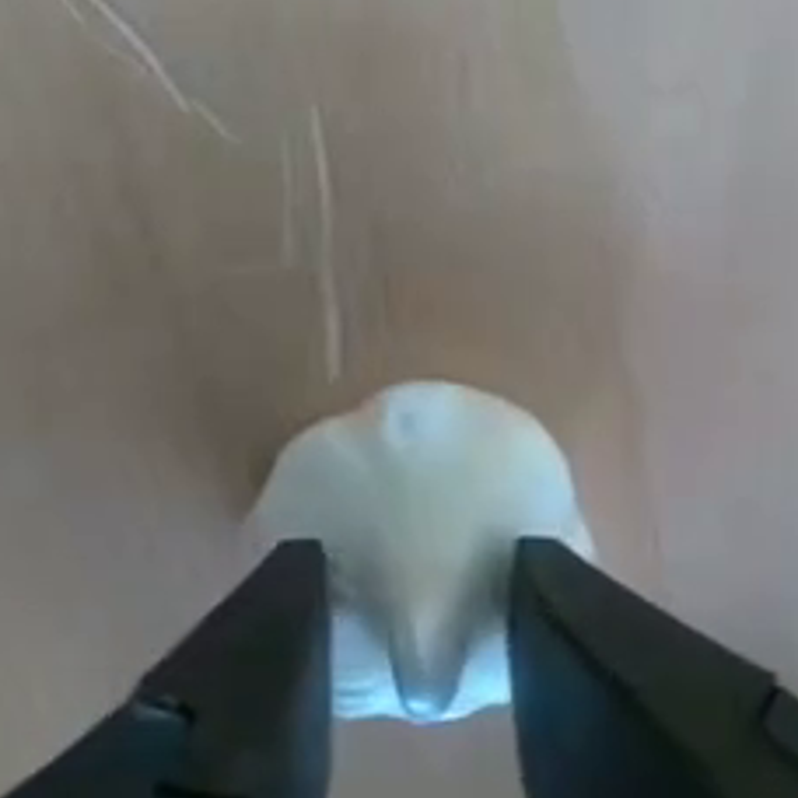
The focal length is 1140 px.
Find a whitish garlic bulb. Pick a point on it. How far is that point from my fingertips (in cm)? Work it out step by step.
Where the fingertips would meet: pixel (439, 592), depth ≈ 10.9 cm
Whitish garlic bulb: pixel (428, 474), depth ≈ 11.3 cm
Ahead = object depth - fingertip depth = 11.3 - 10.9 = 0.4 cm
Right of the fingertips ≈ -0.1 cm
Down from the fingertips ≈ -1.1 cm
Distance = sqrt(ahead^2 + right^2 + down^2) = sqrt(0.4^2 + (-0.1)^2 + (-1.1)^2) = 1.2 cm
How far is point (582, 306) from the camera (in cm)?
12.5
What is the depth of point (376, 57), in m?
0.118
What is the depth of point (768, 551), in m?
0.132
